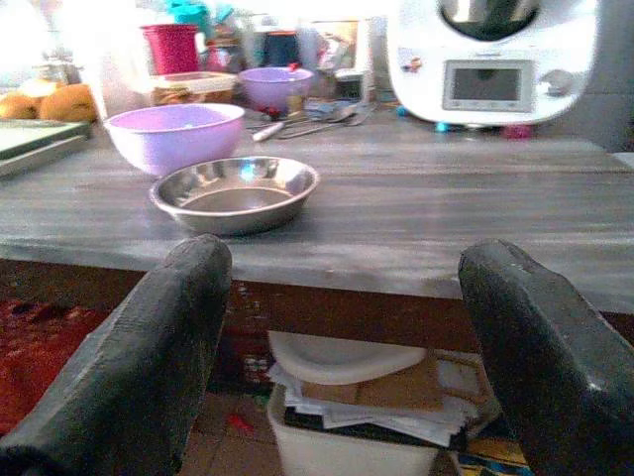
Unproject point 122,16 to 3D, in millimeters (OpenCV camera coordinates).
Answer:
(-263, -291, 544)

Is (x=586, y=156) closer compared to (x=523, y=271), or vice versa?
(x=523, y=271)

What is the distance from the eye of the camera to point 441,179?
42.5 centimetres

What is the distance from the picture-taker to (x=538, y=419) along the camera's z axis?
6.8cm

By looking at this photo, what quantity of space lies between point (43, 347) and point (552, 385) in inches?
27.17

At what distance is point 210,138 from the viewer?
1.292 ft

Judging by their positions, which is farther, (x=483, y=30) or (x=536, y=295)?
(x=483, y=30)

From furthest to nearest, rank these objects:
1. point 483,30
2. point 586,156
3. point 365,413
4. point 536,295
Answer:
point 365,413 → point 483,30 → point 586,156 → point 536,295

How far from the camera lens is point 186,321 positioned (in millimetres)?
69

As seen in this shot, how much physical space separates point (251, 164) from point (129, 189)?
0.449ft

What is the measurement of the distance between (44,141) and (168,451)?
0.62m

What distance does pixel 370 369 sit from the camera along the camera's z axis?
0.75m

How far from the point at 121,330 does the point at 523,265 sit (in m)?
0.07

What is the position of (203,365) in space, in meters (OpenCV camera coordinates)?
(-0.023, 0.027, 0.081)

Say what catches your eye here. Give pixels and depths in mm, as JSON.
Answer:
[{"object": "steel dish", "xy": [235, 191], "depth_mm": 377}]

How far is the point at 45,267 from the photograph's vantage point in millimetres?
330

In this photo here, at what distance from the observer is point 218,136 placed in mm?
400

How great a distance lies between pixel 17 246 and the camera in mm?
327
